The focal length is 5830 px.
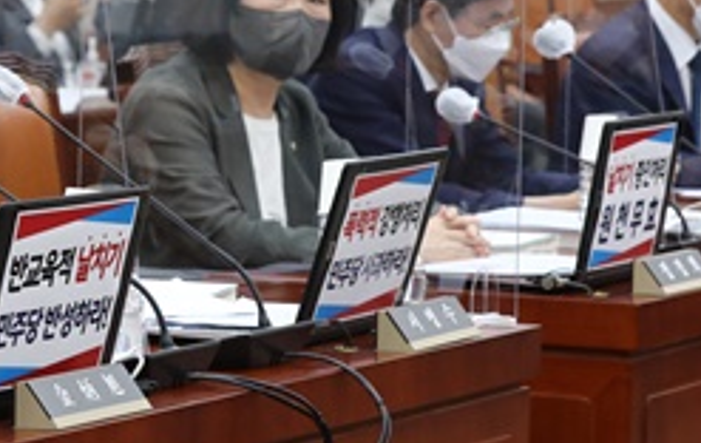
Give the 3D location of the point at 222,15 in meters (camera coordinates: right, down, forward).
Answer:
(-0.13, -0.21, 6.08)

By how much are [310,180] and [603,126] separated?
1026 mm

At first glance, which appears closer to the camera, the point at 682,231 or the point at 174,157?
the point at 174,157

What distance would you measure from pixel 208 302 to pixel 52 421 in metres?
1.07

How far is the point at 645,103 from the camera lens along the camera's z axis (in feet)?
25.5

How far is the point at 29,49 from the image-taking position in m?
6.00

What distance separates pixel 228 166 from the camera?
595cm

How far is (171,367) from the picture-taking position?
5092 millimetres

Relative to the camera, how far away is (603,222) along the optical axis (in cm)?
673

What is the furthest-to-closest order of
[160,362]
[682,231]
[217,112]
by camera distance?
[682,231] → [217,112] → [160,362]

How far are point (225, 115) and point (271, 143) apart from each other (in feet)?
0.19

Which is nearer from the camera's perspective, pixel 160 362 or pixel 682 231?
pixel 160 362

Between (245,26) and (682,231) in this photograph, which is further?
(682,231)

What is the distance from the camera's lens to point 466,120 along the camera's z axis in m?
6.34

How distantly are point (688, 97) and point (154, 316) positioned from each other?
2.63 m

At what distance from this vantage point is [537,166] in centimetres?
673

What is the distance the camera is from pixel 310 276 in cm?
563

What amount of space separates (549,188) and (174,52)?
87 cm

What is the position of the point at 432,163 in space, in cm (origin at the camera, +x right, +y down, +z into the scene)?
(8, -6, 593)

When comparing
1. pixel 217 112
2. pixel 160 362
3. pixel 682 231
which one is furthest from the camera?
pixel 682 231

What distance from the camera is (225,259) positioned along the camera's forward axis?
5.73 m

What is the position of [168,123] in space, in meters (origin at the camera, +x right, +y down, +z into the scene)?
(-0.18, -0.10, 5.88)

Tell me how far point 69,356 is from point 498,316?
1538 millimetres
